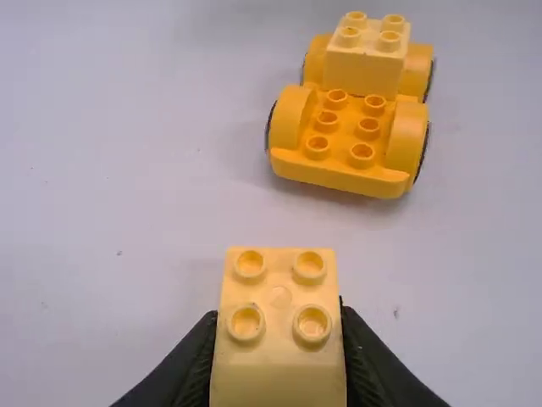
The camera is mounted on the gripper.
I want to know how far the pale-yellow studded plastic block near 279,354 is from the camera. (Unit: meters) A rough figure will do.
Roughly 0.08 m.
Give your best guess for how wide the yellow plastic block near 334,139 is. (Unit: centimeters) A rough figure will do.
The yellow plastic block near 334,139: about 5 cm.
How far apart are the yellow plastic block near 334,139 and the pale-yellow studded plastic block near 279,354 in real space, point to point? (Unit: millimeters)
~80 mm
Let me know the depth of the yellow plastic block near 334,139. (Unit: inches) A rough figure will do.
Roughly 5 in from the viewpoint.
